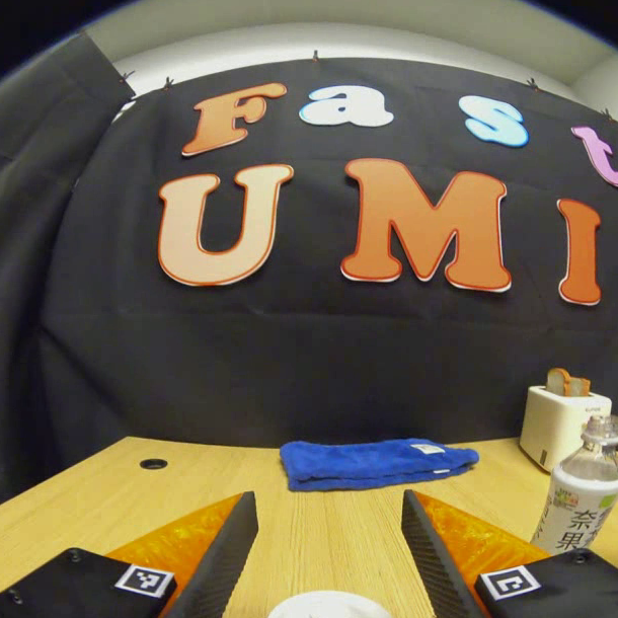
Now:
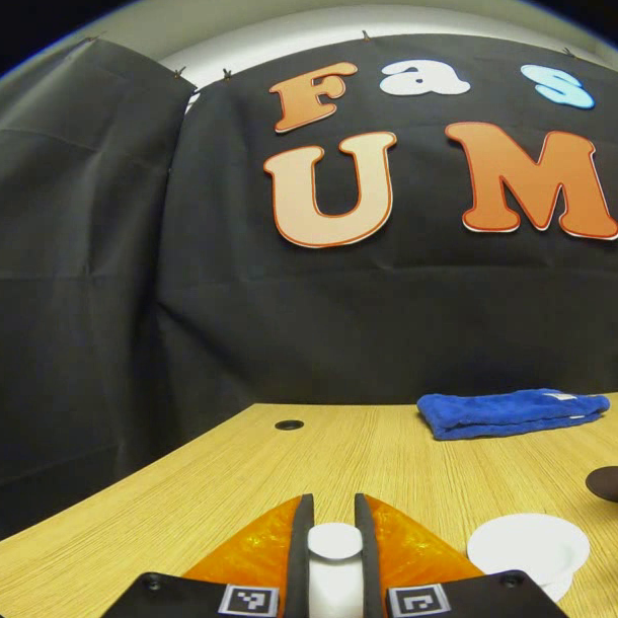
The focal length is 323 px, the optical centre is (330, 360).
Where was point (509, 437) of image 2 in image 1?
[365, 489]
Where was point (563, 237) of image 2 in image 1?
[447, 288]
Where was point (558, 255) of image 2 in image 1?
[439, 306]
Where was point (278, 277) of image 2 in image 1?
[152, 311]
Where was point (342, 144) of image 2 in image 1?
[238, 175]
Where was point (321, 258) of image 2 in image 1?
[197, 296]
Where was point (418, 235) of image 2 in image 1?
[296, 279]
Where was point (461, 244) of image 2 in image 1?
[338, 291]
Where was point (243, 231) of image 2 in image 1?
[129, 259]
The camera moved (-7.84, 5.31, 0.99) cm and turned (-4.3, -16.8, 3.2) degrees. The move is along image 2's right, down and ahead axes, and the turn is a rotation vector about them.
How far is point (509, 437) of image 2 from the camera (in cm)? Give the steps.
In image 1: (365, 489)
Lens distortion: too large to triangulate
Depth: about 44.9 cm
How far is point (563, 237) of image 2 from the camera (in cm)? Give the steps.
In image 1: (447, 288)
Lens distortion: too large to triangulate
Depth: about 46.8 cm
